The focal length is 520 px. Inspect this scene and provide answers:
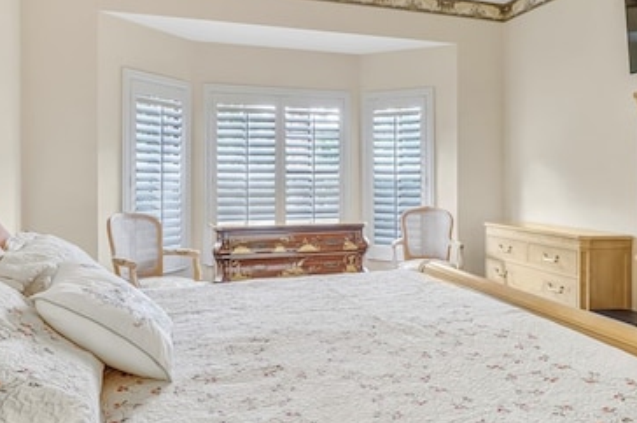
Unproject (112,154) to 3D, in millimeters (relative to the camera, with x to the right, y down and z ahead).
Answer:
(-1546, -438, 4005)

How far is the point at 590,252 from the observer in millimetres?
3371

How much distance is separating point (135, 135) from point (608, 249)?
355cm

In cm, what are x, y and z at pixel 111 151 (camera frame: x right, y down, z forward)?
(-155, -46, 399)

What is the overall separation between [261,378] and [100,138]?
3021 mm

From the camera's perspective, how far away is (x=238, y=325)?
75.8 inches

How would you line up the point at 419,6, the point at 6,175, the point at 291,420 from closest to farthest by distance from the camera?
the point at 291,420
the point at 6,175
the point at 419,6

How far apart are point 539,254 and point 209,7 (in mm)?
3105

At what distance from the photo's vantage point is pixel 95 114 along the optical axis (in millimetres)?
3839

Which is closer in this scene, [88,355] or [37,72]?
[88,355]

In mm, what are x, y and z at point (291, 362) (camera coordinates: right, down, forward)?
(-76, 440, 1546)

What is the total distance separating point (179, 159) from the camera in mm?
4530

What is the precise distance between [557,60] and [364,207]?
2123 millimetres

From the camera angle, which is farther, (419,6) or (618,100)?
(419,6)

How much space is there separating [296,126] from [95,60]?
1818 millimetres

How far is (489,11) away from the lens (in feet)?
15.2

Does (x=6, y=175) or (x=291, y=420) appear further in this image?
(x=6, y=175)

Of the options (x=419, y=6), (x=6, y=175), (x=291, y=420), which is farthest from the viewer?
(x=419, y=6)

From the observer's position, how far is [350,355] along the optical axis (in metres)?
1.59

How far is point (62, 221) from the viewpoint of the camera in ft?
12.5

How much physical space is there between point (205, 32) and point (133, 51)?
60 centimetres

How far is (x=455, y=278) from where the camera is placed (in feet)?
8.86

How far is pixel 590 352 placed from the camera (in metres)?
1.55
